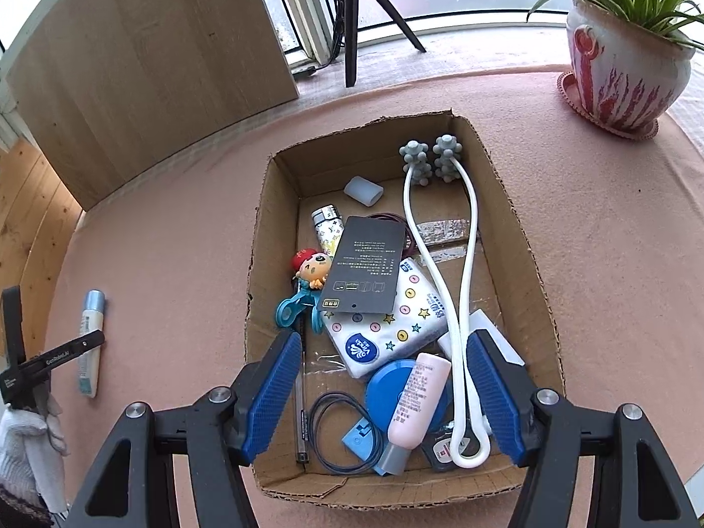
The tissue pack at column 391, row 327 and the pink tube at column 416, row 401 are 0.050 m apart.
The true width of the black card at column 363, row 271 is 0.047 m.
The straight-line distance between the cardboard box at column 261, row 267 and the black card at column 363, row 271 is 0.070 m.
